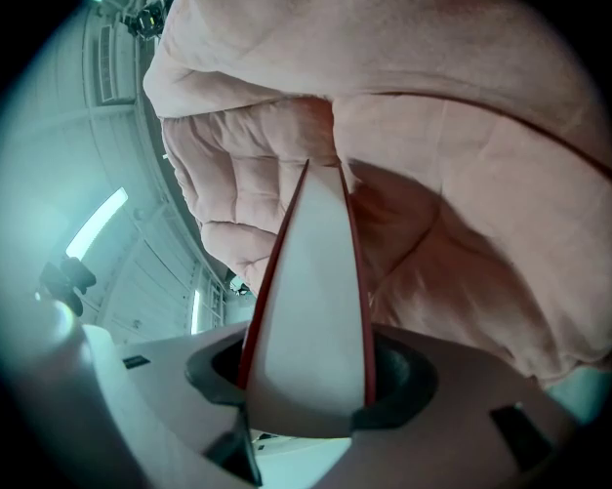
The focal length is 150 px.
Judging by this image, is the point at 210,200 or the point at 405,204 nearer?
the point at 405,204

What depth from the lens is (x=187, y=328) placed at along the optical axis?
7.962 ft

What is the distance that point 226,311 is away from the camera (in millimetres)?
4141

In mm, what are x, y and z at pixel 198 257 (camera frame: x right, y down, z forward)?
(-2916, 337, 3525)

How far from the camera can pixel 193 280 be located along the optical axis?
10.685ft

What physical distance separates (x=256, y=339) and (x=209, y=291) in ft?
15.862

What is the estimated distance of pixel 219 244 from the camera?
48.4cm

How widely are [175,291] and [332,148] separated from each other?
3808 millimetres

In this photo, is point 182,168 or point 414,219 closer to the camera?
point 414,219

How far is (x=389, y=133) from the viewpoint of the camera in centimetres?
10.8

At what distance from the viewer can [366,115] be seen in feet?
0.392

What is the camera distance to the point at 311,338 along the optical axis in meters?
0.067

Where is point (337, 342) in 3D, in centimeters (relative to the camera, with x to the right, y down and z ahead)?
(1.5, 4.9, 6.5)

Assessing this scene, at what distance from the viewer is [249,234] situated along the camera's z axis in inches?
17.95

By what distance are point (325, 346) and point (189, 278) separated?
4348 millimetres

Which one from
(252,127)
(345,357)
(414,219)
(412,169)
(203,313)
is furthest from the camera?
(203,313)

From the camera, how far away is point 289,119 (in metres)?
0.202

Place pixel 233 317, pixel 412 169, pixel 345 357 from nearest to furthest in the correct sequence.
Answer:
pixel 345 357
pixel 412 169
pixel 233 317

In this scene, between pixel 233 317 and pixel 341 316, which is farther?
pixel 233 317

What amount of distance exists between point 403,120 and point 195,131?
0.425 meters

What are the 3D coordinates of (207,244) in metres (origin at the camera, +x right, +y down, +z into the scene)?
(-0.385, -0.001, 0.520)

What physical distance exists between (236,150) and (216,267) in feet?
14.727

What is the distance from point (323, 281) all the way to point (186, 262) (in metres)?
4.355
